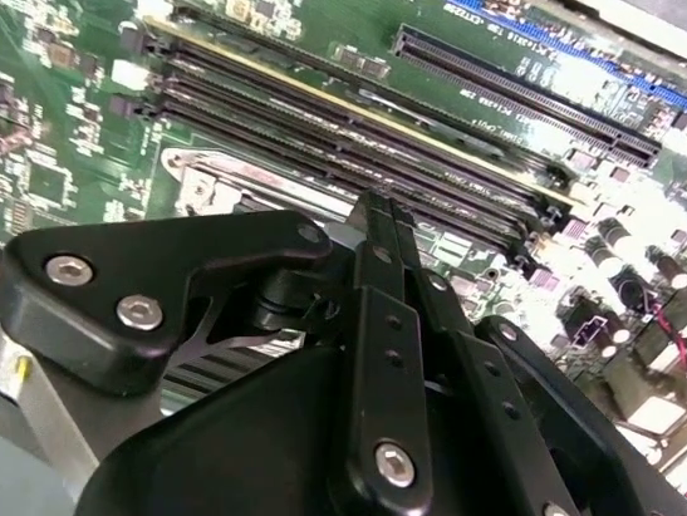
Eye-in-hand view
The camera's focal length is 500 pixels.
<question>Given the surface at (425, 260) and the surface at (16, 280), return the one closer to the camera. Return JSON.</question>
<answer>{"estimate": "surface at (16, 280)"}</answer>
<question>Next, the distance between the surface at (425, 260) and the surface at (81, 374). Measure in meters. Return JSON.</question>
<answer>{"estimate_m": 0.139}</answer>
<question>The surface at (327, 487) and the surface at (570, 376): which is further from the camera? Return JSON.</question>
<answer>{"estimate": "surface at (570, 376)"}</answer>
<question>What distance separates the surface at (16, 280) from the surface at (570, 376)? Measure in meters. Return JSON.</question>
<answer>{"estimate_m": 0.208}</answer>
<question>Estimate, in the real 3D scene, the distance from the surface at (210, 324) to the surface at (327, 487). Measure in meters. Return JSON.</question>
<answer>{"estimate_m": 0.045}</answer>
